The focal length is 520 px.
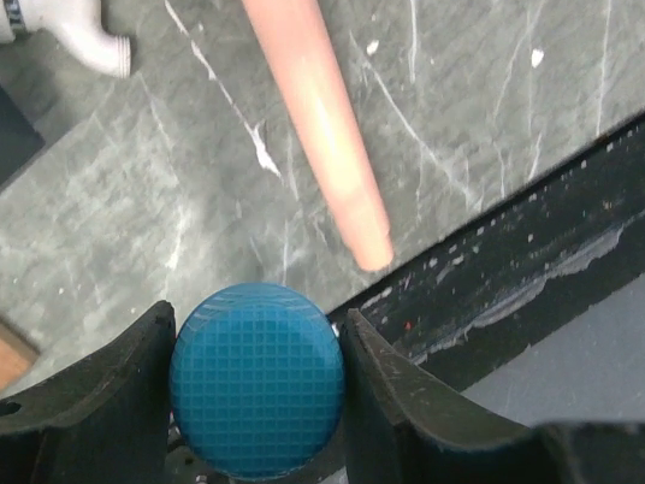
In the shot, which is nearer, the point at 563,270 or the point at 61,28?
the point at 61,28

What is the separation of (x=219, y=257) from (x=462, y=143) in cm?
17.0

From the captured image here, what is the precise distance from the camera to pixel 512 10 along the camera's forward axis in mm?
315

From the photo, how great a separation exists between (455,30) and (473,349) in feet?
0.737

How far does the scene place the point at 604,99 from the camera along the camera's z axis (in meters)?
0.353

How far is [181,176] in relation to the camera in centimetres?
29.8

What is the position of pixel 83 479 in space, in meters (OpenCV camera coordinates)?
(-0.031, 0.031, 0.065)

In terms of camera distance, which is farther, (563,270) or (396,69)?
(563,270)

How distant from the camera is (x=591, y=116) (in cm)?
35.6

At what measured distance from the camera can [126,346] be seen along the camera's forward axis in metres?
0.104

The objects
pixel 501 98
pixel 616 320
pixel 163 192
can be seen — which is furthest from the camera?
pixel 616 320

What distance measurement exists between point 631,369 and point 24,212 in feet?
1.559

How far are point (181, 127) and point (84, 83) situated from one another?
5.4 cm

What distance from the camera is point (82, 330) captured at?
12.46 inches

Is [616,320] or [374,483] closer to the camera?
[374,483]

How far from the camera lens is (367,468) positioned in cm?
9.9

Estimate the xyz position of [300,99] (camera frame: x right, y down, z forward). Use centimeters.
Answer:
(-1.2, -7.3, 26.9)

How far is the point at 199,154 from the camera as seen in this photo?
29.7 centimetres

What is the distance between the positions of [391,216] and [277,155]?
0.087 meters

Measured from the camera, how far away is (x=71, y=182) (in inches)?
11.14

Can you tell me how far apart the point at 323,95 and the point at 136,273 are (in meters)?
0.155

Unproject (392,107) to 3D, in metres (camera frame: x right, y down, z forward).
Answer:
(0.041, -0.080, 0.317)

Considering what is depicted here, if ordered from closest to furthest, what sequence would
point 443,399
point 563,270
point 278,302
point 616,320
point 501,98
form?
point 443,399 < point 278,302 < point 501,98 < point 563,270 < point 616,320
